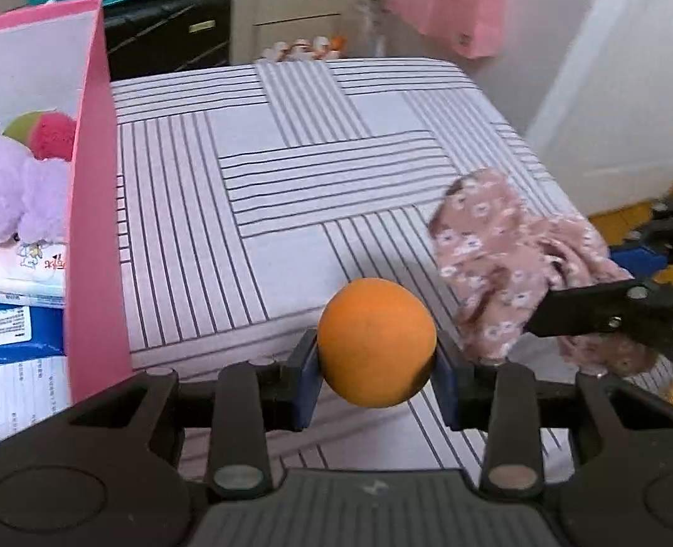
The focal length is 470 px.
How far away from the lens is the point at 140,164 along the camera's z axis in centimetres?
31.5

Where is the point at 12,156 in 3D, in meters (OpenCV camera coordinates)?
(-0.183, -0.060, 0.211)

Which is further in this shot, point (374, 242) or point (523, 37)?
point (523, 37)

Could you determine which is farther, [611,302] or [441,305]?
[441,305]

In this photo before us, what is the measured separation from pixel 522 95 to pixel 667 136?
0.652 metres

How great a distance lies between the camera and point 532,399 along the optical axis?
8.6 cm

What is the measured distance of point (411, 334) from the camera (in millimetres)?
133

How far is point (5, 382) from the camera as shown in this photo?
0.207 metres

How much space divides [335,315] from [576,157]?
107.9 cm

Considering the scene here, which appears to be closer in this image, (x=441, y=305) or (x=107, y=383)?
(x=107, y=383)

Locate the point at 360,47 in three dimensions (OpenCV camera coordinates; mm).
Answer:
(57, -601, 1151)

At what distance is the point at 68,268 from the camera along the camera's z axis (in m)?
0.138

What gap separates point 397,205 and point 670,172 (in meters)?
1.506

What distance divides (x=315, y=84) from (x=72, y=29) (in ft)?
0.732

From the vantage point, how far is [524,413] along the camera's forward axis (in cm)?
8.1

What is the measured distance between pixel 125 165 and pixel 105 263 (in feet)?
0.436

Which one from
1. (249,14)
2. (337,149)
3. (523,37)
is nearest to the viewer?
(337,149)

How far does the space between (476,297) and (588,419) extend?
0.318 feet

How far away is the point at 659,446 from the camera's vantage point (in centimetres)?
5.8

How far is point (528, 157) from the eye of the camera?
1.297 ft

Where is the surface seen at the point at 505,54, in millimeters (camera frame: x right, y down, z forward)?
(338, -441, 829)

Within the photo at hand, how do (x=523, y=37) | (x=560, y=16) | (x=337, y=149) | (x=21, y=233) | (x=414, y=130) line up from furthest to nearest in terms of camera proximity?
(x=523, y=37), (x=560, y=16), (x=414, y=130), (x=337, y=149), (x=21, y=233)

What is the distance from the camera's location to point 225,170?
32.4cm
